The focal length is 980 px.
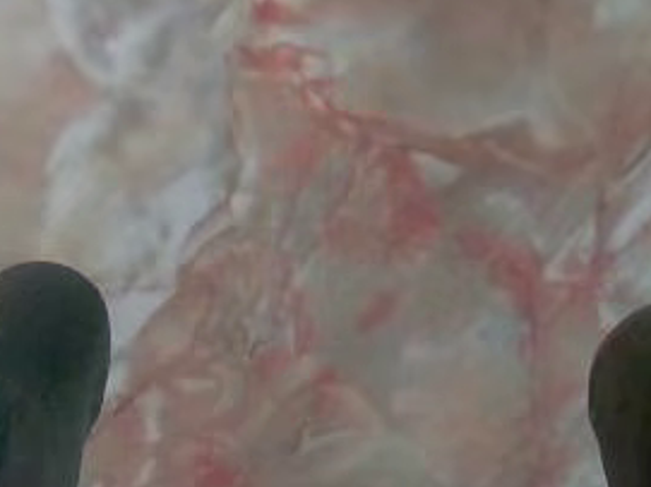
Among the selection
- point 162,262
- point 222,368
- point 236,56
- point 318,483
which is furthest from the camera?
point 318,483

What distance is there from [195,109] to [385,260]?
5.14 inches

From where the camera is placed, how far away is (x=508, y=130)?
0.41 metres

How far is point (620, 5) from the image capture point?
39.4 cm

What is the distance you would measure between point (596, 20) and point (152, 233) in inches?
7.62

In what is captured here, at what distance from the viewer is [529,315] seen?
1.679 ft

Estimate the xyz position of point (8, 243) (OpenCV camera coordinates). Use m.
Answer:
(-0.112, 0.000, 0.337)

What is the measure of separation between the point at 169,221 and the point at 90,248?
0.03 meters

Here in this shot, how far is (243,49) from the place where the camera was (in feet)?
1.08

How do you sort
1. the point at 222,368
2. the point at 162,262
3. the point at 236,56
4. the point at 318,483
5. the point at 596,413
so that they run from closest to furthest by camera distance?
the point at 596,413 → the point at 236,56 → the point at 162,262 → the point at 222,368 → the point at 318,483

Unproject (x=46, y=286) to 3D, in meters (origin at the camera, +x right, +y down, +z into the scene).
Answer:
(-0.028, 0.004, 0.096)

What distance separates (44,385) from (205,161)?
0.28m

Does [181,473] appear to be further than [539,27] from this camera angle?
Yes

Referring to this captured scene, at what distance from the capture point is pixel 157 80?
0.32 metres

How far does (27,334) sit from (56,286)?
0.043 ft

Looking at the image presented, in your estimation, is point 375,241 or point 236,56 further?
point 375,241

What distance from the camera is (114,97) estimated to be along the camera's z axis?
319 millimetres

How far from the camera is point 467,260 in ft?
1.50

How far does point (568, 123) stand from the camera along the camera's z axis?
426mm

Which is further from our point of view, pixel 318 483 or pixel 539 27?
pixel 318 483

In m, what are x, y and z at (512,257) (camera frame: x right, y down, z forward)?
(0.089, 0.007, 0.472)

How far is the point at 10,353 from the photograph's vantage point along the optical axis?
3.11 inches

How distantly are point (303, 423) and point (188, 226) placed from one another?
0.16m
